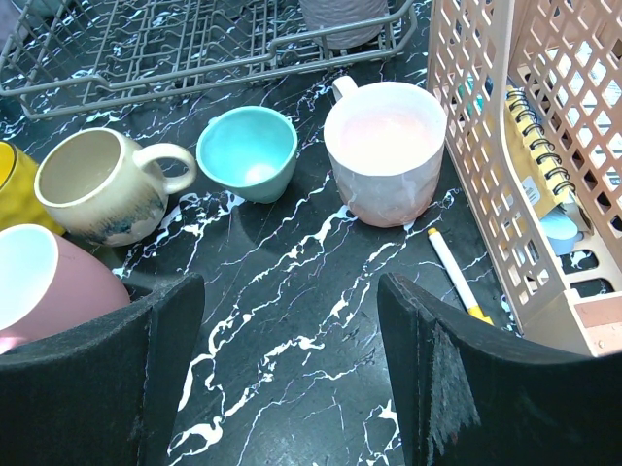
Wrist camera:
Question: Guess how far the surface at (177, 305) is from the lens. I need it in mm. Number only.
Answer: 118

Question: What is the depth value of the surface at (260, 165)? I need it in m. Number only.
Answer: 0.387

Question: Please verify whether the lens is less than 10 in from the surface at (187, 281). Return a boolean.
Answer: True

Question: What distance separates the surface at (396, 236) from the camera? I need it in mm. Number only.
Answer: 332

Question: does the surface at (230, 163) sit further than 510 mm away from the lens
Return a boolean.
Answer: False

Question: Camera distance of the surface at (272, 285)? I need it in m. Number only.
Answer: 0.335

